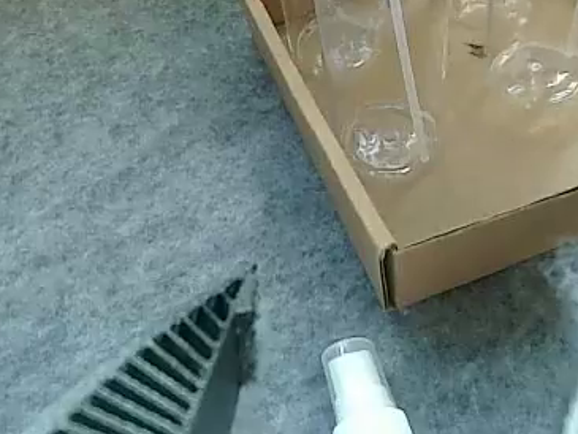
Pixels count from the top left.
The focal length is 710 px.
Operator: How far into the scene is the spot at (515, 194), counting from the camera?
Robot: 24.8cm
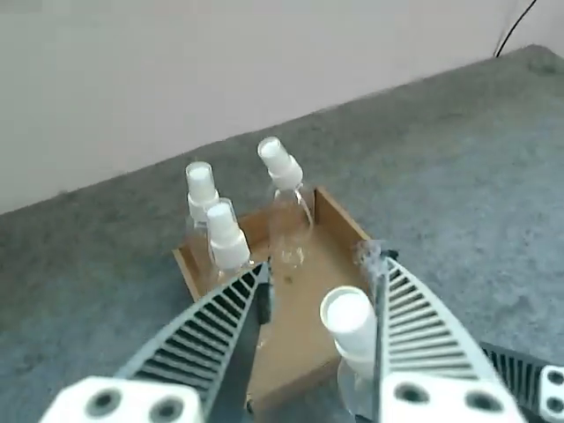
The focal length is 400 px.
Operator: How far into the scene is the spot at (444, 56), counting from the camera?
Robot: 62.0cm
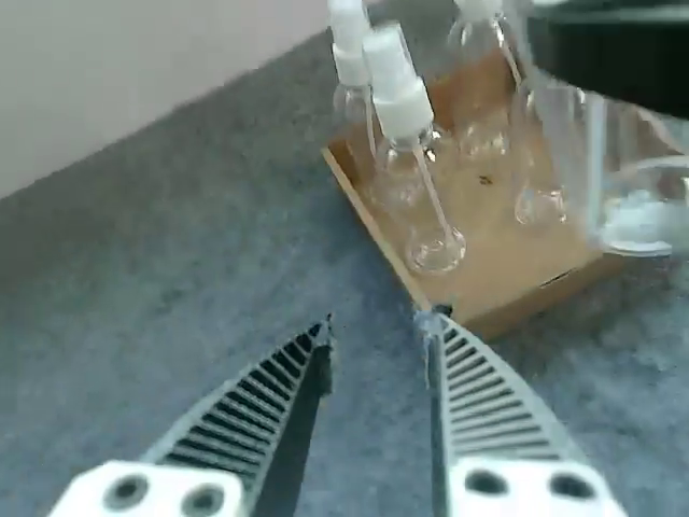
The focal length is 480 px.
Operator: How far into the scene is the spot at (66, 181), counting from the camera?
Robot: 42.6cm
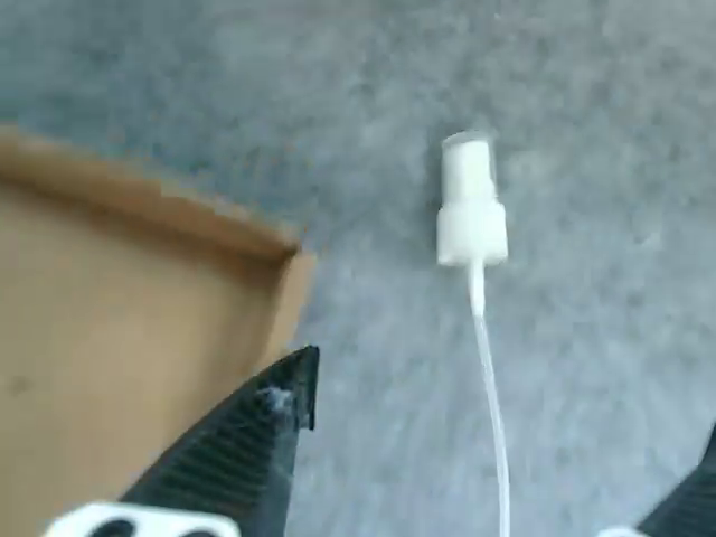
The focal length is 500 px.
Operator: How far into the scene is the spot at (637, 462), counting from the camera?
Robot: 18.4cm
